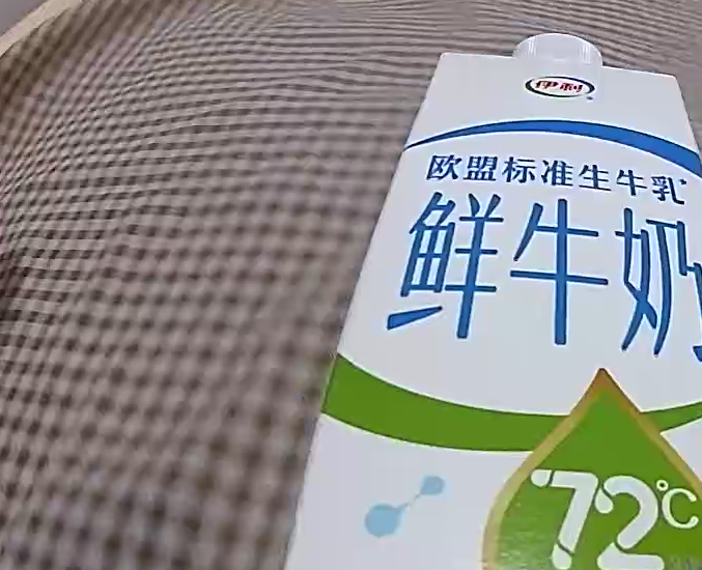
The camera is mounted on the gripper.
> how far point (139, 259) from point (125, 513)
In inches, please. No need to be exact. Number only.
5
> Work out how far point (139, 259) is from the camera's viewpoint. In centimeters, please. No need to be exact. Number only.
30
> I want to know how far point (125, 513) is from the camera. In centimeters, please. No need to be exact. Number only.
21
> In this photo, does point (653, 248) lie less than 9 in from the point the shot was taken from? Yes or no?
yes
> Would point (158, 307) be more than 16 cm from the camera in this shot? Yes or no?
yes
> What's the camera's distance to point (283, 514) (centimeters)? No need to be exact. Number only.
20
